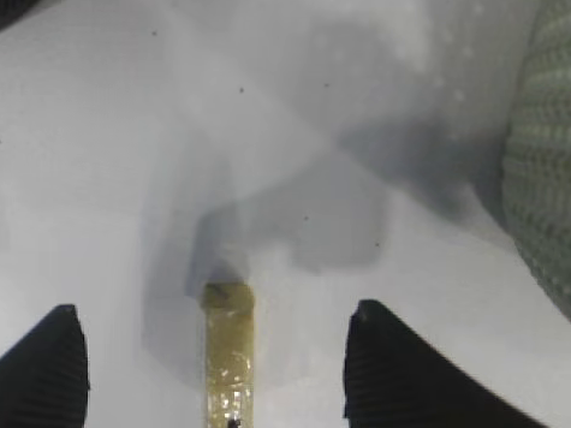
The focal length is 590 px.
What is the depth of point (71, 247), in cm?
15.3
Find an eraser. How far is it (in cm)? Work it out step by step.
Location: (230, 363)
Opposite edges: (206, 363), (253, 363)
Span in pixels = 253 - 206 = 47 px
Physical span ~ 1.1 cm
Depth = focal length * physical span / span in pixels = 590 * 1.1 / 47 = 13.8 cm
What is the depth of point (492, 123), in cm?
14.9
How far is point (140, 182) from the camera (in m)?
0.15
